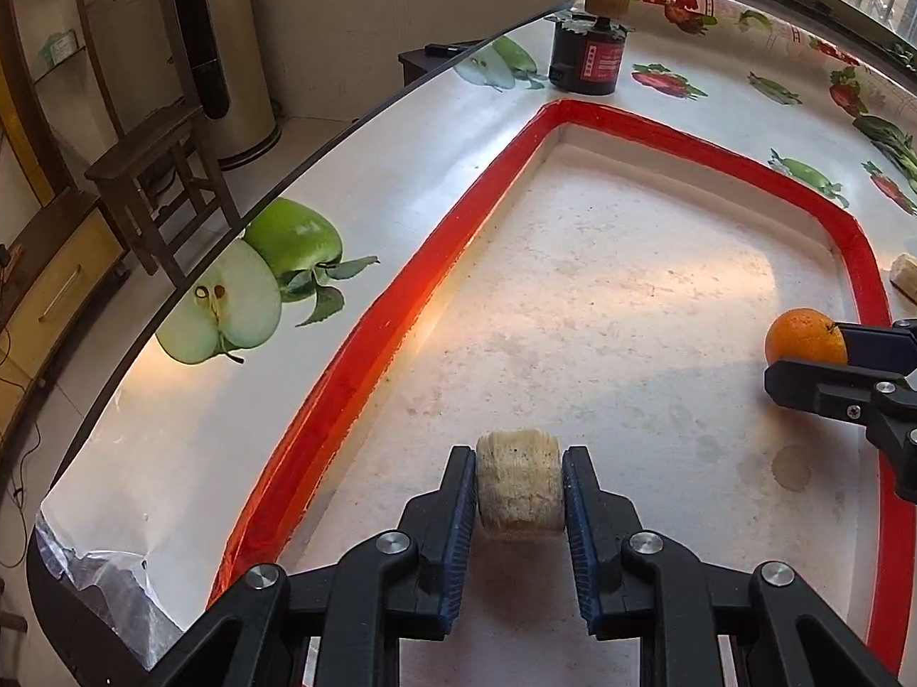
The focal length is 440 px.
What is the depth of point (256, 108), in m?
1.391
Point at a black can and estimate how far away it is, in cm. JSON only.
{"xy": [586, 57], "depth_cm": 28.3}
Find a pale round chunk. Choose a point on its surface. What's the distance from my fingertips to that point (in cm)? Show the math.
Where the fingertips would meet: pixel (516, 460), depth: about 13.1 cm
Pale round chunk: pixel (518, 481), depth: about 10.5 cm
Ahead = object depth - fingertip depth = 10.5 - 13.1 = -2.6 cm
Right of the fingertips: about 0.1 cm
Down from the fingertips: about -0.1 cm
Distance = sqrt(ahead^2 + right^2 + down^2) = sqrt((-2.6)^2 + 0.1^2 + (-0.1)^2) = 2.6 cm
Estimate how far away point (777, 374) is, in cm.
13.7
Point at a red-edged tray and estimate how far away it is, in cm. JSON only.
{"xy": [866, 264], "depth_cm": 19.0}
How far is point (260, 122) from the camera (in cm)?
144.8
